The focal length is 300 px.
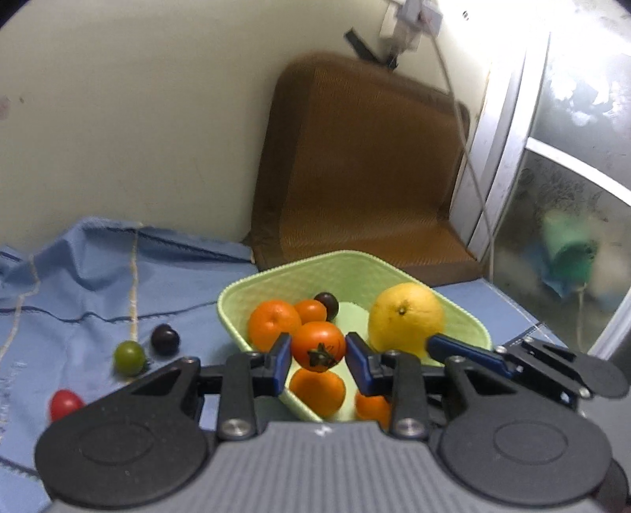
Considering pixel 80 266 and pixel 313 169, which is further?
pixel 313 169

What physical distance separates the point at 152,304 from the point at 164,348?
0.214 ft

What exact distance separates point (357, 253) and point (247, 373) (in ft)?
0.716

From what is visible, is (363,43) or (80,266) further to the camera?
(363,43)

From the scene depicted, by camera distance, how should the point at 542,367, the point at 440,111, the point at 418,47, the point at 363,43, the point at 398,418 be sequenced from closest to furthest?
the point at 398,418, the point at 542,367, the point at 363,43, the point at 418,47, the point at 440,111

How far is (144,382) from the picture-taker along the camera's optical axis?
73 mm

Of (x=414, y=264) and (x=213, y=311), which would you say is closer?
(x=213, y=311)

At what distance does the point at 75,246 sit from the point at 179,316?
15.6 cm

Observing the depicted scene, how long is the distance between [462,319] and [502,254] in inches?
15.11

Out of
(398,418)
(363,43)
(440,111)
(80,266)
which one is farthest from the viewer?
(440,111)

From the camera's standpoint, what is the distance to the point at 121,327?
0.208m

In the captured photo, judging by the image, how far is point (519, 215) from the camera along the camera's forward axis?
0.464 m

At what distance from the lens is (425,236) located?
0.463 metres

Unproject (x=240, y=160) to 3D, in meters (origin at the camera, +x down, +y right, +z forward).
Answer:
(-0.128, -0.097, 0.318)

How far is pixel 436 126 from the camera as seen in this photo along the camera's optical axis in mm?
388

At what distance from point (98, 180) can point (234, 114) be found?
17.3 cm

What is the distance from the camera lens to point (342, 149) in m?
0.344

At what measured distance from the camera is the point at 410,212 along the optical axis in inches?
18.31

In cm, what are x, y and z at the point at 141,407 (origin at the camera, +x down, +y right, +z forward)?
(3.5, -4.6, 5.8)

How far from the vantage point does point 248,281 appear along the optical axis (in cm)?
22.0

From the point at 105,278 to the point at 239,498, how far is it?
30.2cm

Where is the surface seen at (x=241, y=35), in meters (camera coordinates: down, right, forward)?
(-0.251, -0.087, 0.231)

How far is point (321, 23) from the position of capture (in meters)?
0.255
